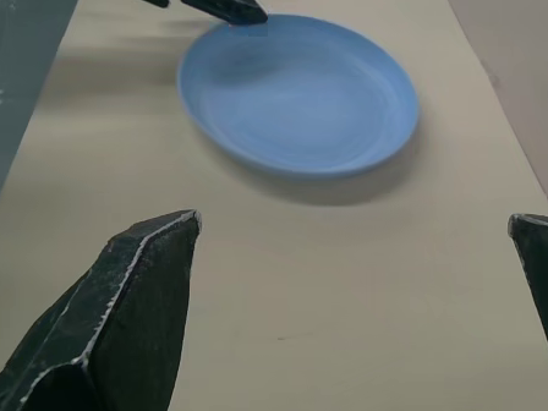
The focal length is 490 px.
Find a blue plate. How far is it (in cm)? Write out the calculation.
Location: (296, 96)
Edge pixels: (178, 79), (419, 112)
Apparent span = √((419 - 178)² + (112 - 79)²) = 243 px
Real span ≈ 19.0 cm
Depth = focal length × real span / apparent span = 490 × 19.0 / 243 = 38.3 cm
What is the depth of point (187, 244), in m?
0.09
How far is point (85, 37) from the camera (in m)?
0.39
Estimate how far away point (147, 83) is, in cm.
37.3
